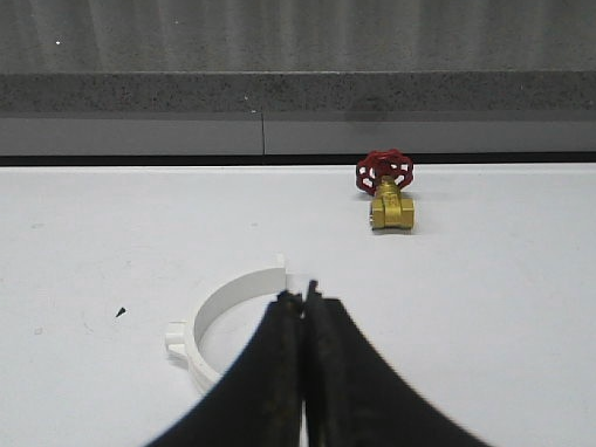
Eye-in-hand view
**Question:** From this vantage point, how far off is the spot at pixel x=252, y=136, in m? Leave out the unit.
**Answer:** 0.573

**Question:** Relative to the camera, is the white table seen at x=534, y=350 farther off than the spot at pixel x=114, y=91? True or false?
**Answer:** False

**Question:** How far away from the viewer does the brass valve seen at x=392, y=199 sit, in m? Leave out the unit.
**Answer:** 0.471

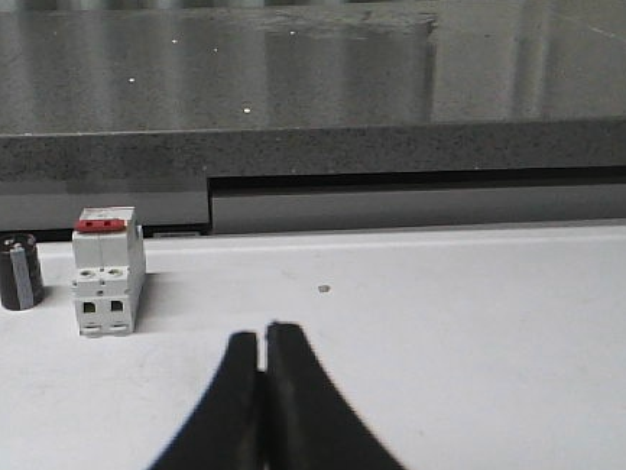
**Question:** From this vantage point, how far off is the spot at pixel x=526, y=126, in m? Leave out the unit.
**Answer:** 0.547

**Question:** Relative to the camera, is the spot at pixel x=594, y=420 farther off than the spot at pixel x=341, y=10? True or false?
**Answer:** False

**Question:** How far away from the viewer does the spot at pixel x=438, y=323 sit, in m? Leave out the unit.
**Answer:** 0.477

